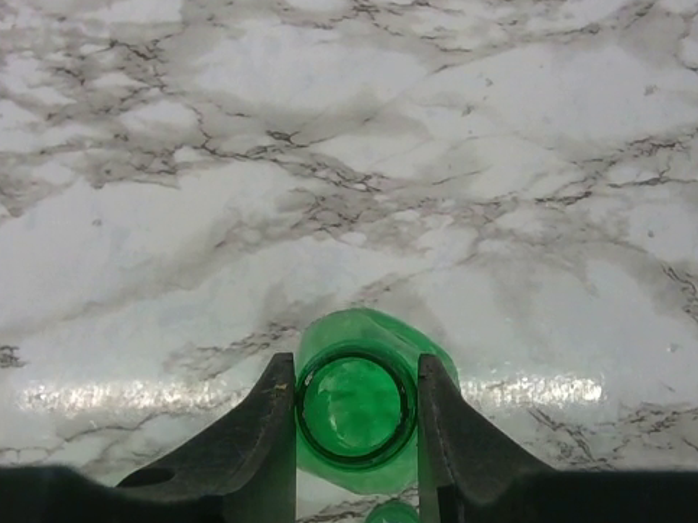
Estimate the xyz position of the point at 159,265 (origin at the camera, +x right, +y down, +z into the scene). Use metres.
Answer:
(-0.099, 0.002, 0.306)

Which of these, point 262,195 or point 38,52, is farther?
point 38,52

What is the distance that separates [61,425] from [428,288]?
0.197 metres

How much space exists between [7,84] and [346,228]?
8.43 inches

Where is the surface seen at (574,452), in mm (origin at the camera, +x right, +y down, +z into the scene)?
(110, 93, 264)

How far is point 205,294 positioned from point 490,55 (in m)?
0.206

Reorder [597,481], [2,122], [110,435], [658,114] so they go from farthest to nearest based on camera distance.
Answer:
[2,122], [658,114], [110,435], [597,481]

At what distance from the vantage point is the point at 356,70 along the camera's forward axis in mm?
327

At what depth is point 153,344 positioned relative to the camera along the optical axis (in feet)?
0.967

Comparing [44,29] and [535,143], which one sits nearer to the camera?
[535,143]

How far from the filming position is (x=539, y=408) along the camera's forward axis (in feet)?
0.889

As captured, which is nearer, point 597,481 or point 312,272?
point 597,481

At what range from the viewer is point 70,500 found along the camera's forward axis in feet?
0.114

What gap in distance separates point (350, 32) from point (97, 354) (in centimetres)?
22.5

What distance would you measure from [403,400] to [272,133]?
9.20 inches

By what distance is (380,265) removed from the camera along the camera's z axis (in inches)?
11.67

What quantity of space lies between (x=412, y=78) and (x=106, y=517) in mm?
317

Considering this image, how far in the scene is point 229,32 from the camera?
0.340m

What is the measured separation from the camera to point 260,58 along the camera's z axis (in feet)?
1.095

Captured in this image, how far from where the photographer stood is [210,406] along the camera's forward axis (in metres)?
0.284

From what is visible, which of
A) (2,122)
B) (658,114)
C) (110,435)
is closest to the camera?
(110,435)

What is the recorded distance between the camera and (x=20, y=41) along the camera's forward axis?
0.348 metres

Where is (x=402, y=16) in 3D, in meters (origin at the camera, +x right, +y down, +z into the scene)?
(0.031, -0.141, 0.335)
